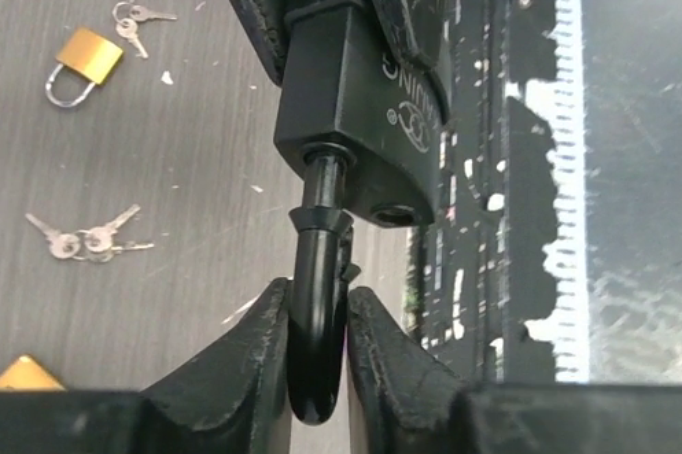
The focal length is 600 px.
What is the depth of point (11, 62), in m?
0.421
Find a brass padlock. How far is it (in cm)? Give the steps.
Position in the image: (89, 54)
Edges: (57, 54), (100, 85)
Size in pixels = sqrt((100 - 57)**2 + (85 - 54)**2) = 53 px
True size ~ 3.7 cm
Distance = focal length * true size / size in pixels = 600 * 3.7 / 53 = 41.9 cm
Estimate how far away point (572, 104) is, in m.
0.481
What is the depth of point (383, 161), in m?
0.128
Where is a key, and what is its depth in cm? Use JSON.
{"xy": [62, 242], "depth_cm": 39.8}
